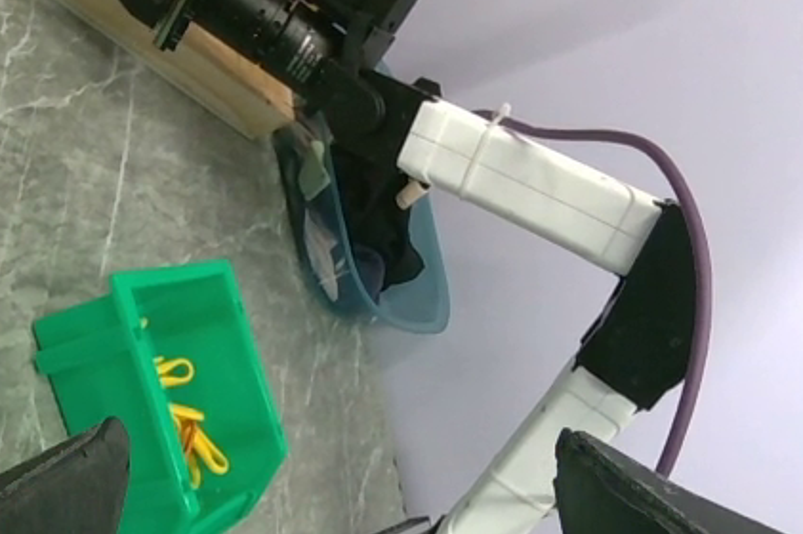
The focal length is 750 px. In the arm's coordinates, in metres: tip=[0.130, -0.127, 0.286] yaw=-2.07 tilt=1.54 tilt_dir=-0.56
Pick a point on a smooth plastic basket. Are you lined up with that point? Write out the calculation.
Smooth plastic basket: at (98, 351)
Spot straight below the gripper: left of the image
Error right in the image ≈ 0.125 m
Error up in the image ≈ 0.172 m
Image right, in the arm's axes = (cos(yaw), sin(yaw)) = (cos(-2.07), sin(-2.07)) = (-0.479, -0.878)
Image up, in the arm's axes = (-sin(yaw), cos(yaw)) = (0.878, -0.479)
Move = error right · image right + error up · image up = 0.125 · (-0.479, -0.878) + 0.172 · (0.878, -0.479) = (0.091, -0.192) m
Goal = tip + move = (0.130, -0.127) + (0.091, -0.192) = (0.221, -0.319) m
Distance to move = √(0.091² + (-0.192)²) = 0.212 m
Lined up (within 0.02 m)? 0.212 ≥ 0.02, so no
